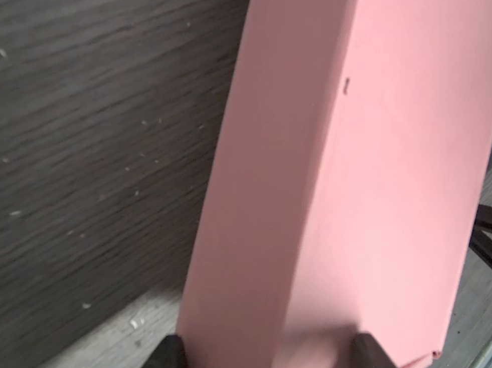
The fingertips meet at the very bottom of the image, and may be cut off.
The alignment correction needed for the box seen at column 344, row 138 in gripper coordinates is 0.021 m right and 0.056 m up.
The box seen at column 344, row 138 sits 0.061 m from the gripper's fingertips.
